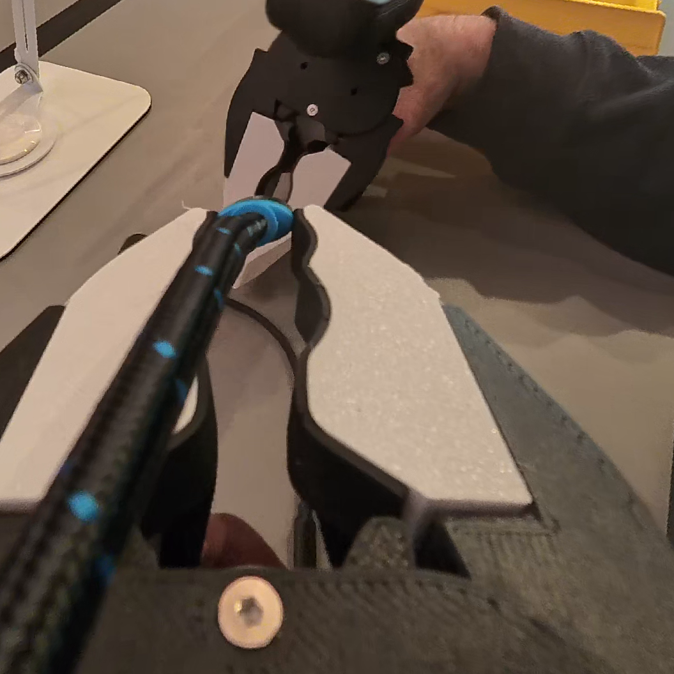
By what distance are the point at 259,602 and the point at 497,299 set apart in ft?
1.012

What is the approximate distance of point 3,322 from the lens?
301mm

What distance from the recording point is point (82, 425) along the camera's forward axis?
0.229 ft

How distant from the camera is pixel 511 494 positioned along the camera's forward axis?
0.234 ft

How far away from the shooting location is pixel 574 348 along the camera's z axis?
1.073 feet

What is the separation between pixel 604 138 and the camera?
337 mm

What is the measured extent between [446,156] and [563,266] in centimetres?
12.4

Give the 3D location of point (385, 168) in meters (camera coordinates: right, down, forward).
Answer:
(0.035, -0.133, 0.393)

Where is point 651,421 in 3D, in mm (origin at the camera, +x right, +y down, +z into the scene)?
(159, 38, 310)

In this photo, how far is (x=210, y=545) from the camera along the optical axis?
0.830 feet

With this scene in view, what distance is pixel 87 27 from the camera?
47.0 centimetres

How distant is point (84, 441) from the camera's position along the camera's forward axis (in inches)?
2.66

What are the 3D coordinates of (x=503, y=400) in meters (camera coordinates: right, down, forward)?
(0.023, 0.008, 0.082)

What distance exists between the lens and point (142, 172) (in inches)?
14.66
